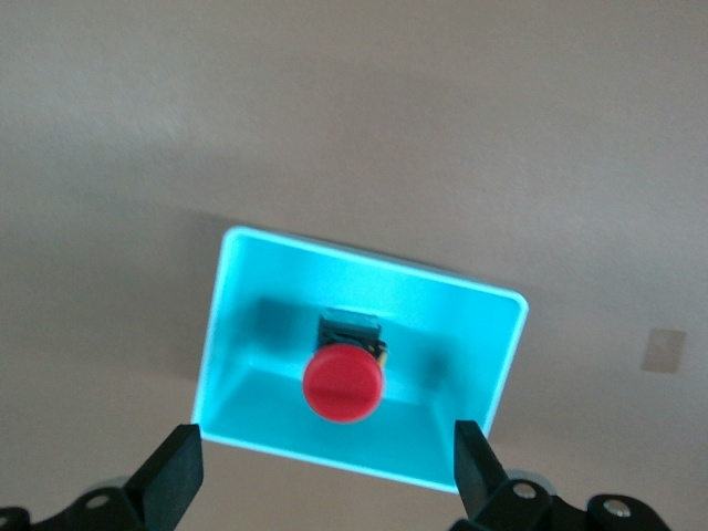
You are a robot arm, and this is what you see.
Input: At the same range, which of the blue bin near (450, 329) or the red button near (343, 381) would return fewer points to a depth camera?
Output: the red button
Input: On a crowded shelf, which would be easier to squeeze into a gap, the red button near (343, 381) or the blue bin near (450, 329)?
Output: the red button
